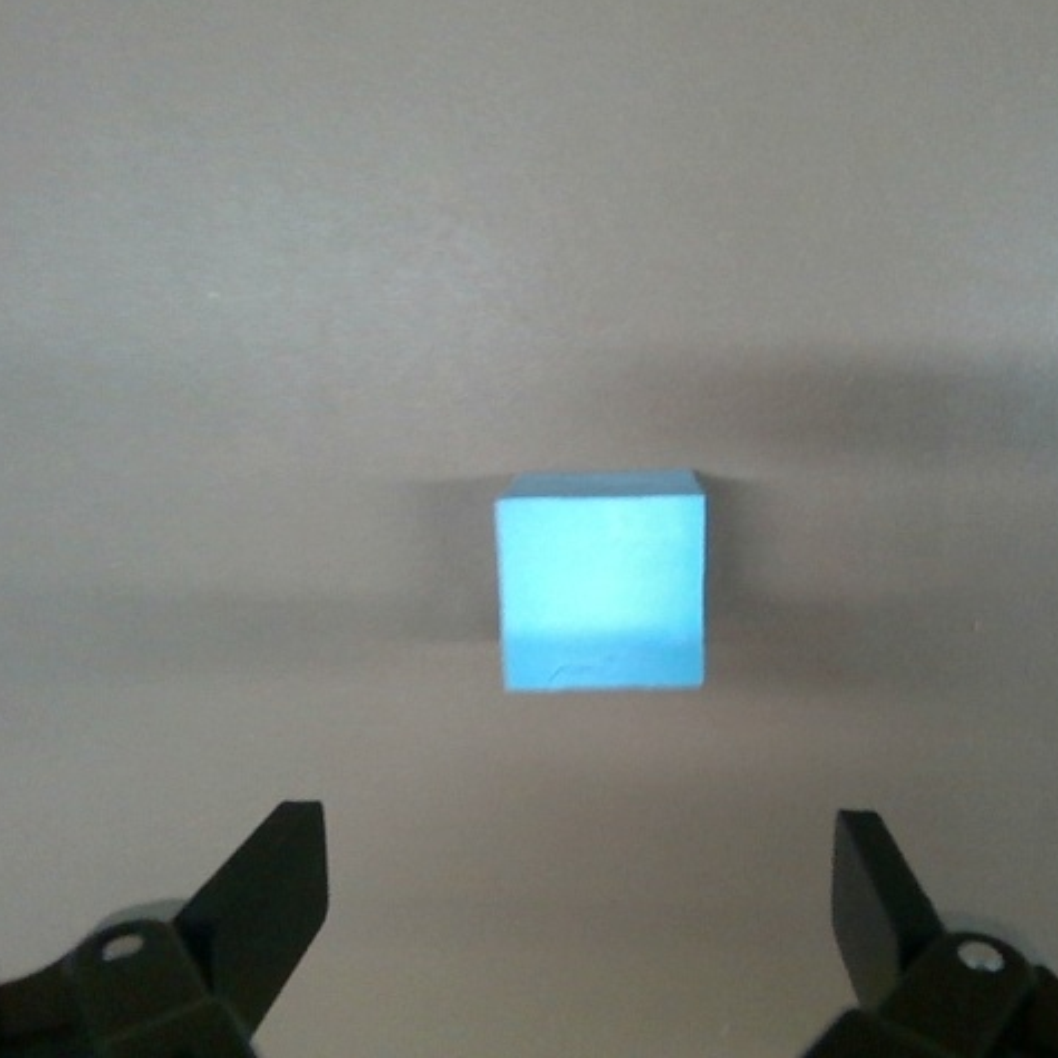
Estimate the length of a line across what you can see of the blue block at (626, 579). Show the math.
Actual size ~ 6.0 cm
Opposite edges: (500, 582), (703, 578)
Size in the image = sqrt((703 - 500)**2 + (582 - 578)**2) = 203 px
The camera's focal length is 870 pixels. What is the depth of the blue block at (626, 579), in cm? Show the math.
Depth = focal length * actual size / size in the image = 870 * 6.0 / 203 = 25.7 cm
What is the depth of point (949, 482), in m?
0.310
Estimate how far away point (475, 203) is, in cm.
28.9
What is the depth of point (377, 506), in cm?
31.0
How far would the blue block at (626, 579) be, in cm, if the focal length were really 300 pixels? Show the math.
Depth = focal length * actual size / size in the image = 300 * 6.0 / 203 = 8.9 cm
